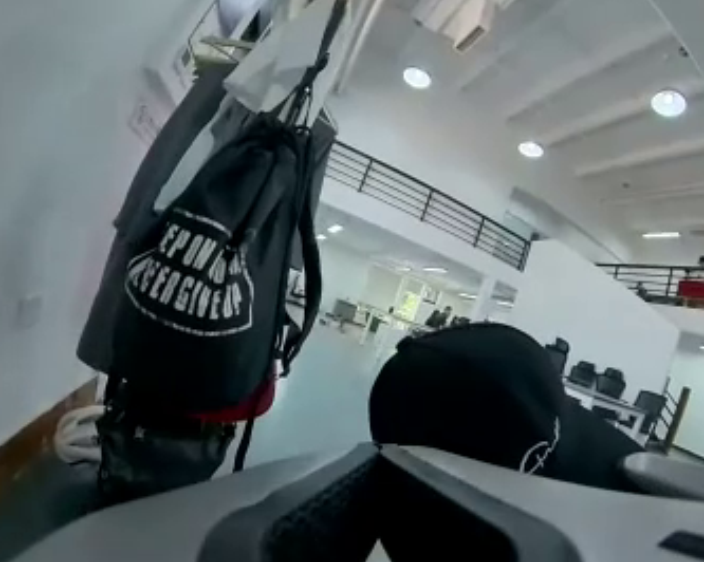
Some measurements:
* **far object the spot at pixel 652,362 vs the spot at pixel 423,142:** the spot at pixel 423,142
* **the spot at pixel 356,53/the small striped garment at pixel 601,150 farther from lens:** not found
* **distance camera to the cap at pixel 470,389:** 0.6 ft
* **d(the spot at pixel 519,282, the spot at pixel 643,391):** 14.1 ft
